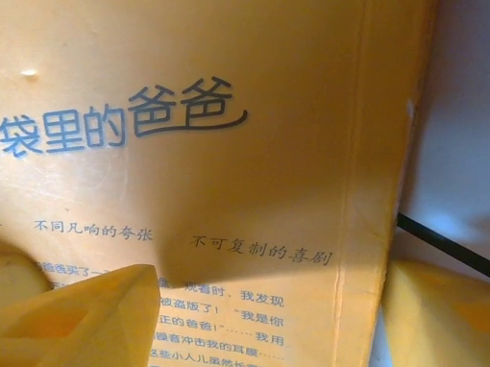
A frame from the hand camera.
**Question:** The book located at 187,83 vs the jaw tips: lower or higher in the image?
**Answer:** Higher

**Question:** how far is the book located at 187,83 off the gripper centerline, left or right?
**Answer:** Left: 0.6 inches

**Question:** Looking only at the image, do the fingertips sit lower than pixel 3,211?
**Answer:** Yes

